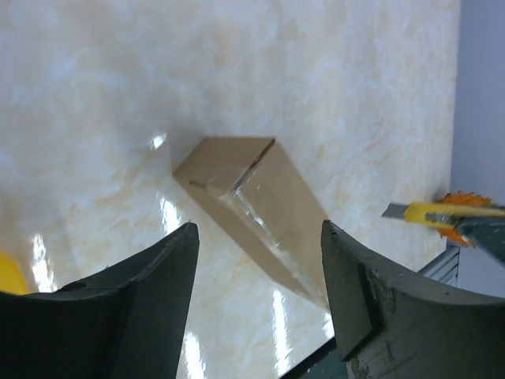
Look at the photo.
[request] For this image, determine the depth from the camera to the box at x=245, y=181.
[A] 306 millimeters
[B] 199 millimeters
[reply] [B] 199 millimeters
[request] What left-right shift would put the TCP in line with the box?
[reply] 9 millimeters left
